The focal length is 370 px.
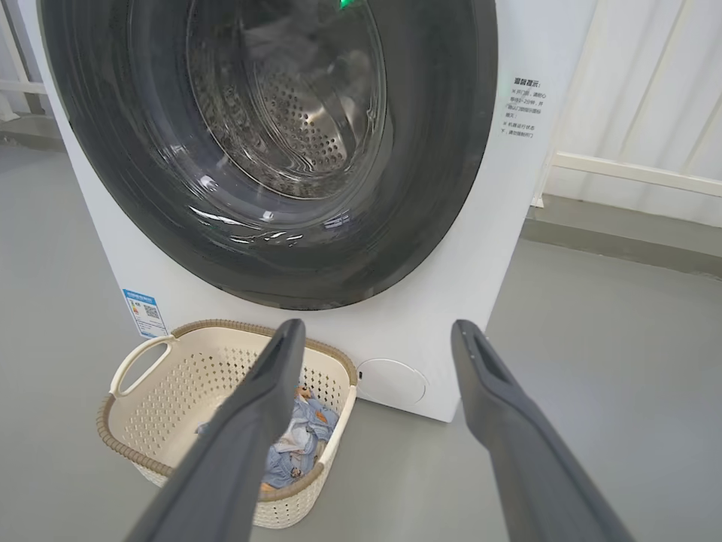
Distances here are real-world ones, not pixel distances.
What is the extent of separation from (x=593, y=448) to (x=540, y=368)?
0.162 m

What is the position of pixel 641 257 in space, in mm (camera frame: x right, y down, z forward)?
(801, -38, 1043)

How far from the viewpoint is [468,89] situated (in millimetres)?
288

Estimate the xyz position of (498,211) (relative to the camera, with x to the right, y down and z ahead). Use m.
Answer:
(0.134, -0.058, 0.363)

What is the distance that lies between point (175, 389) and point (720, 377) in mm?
985

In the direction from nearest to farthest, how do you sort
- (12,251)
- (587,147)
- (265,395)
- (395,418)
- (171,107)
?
(265,395), (171,107), (395,418), (12,251), (587,147)

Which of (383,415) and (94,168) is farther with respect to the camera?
(383,415)

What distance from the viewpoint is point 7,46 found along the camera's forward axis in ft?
4.195

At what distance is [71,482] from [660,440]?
2.852 ft

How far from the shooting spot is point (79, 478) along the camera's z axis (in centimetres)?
48.7

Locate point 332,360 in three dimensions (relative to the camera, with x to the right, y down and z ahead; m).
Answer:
(-0.039, 0.124, 0.521)

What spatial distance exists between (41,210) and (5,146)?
74.6 centimetres

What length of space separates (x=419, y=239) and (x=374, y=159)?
0.317 ft

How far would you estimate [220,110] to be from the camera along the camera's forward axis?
456mm

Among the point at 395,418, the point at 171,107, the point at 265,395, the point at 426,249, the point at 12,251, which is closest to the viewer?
the point at 265,395

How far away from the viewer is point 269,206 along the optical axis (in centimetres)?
47.7

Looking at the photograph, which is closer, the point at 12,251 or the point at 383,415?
the point at 383,415

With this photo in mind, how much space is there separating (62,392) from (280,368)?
2.338 ft

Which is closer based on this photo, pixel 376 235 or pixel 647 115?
pixel 376 235

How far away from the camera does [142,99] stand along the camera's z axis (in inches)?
16.35

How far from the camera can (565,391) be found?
0.652 meters

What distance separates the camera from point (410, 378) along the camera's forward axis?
526 millimetres

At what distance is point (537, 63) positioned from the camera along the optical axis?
290mm
